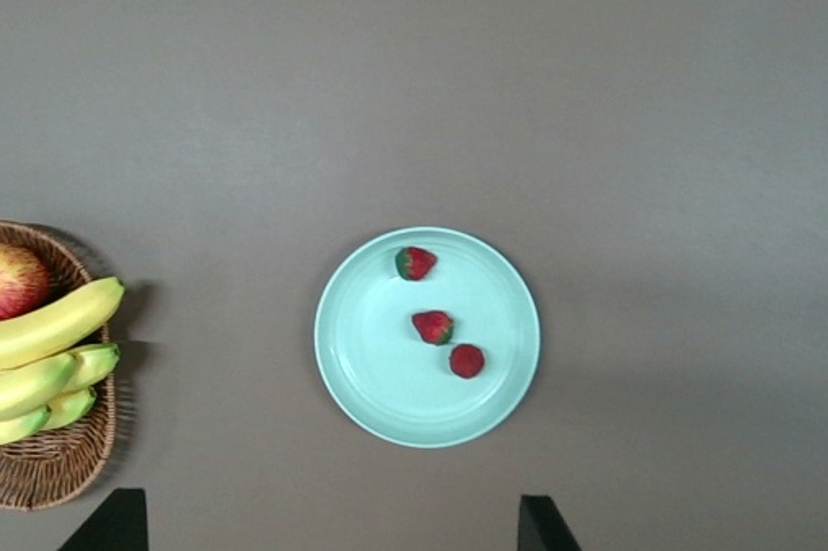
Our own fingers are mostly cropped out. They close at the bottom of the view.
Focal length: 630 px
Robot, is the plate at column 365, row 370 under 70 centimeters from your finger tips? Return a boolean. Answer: true
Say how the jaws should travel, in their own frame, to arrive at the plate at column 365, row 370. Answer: 0.2 centimeters right, then 4.8 centimeters down, then 42.2 centimeters forward
